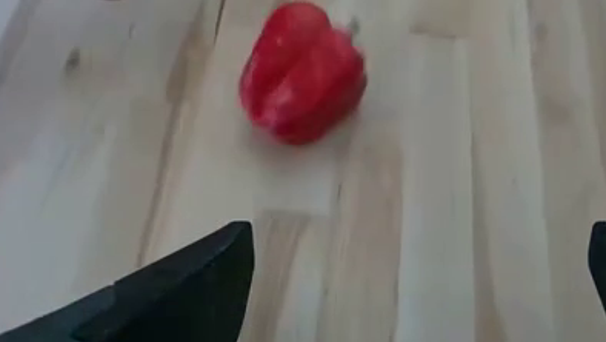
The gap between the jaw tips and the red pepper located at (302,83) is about 18 centimeters.
